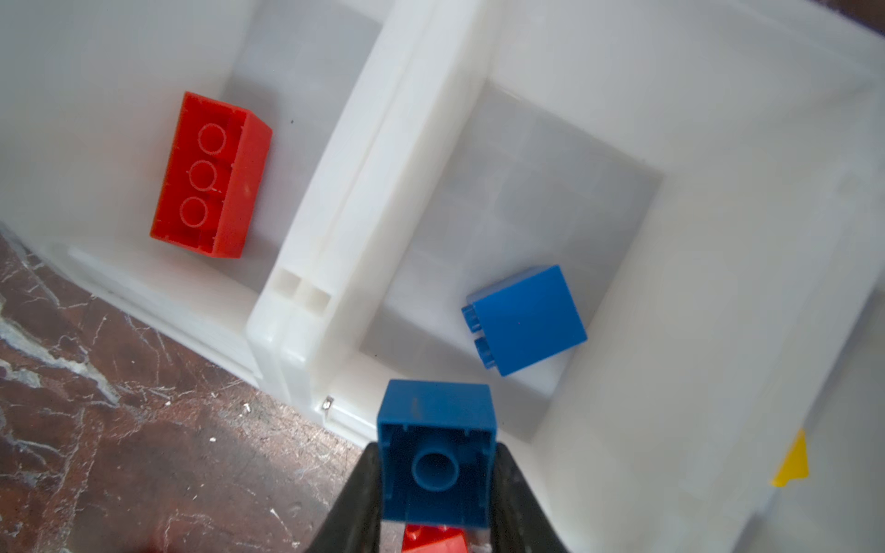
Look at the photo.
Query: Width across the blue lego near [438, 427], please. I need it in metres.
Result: Maybe 0.030 metres.
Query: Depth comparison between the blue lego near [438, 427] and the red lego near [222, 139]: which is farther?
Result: Farther: the red lego
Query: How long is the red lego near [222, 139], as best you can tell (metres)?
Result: 0.064 metres or so.
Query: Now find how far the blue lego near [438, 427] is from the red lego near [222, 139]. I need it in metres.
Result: Around 0.152 metres.
